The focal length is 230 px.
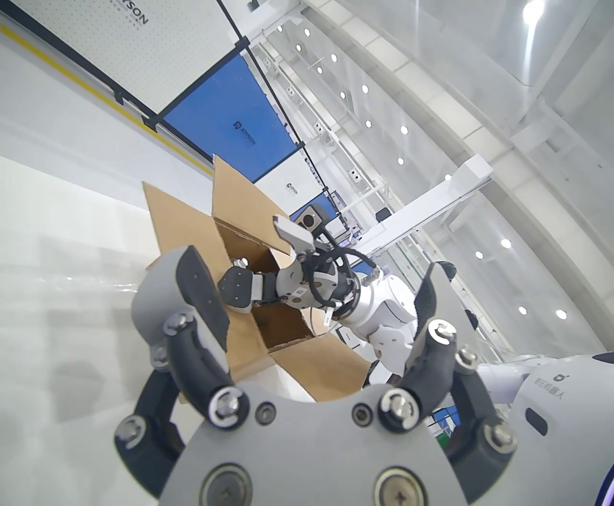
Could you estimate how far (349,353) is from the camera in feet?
1.596

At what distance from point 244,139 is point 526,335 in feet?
23.107

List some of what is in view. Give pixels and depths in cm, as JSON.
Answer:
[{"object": "box", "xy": [239, 211], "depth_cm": 44.4}]

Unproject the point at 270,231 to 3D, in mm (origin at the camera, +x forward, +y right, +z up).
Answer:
(557, -104, 51)

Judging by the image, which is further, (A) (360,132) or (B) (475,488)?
(A) (360,132)

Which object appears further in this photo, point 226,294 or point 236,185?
point 236,185

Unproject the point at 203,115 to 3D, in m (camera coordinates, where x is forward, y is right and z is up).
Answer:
(2.171, -1.078, 1.337)

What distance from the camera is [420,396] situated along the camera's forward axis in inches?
2.45

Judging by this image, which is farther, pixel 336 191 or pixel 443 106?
pixel 336 191

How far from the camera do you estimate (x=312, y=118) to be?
6.340 meters

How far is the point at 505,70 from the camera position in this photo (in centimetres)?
309.5

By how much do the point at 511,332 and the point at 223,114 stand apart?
702.5cm

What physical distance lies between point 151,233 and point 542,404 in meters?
0.763

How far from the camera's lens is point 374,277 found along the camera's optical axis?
0.310m

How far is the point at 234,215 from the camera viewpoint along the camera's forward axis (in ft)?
1.388

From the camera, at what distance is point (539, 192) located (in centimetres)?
360.8

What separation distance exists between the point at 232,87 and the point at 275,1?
516.3 centimetres

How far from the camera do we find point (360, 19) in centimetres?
462.9
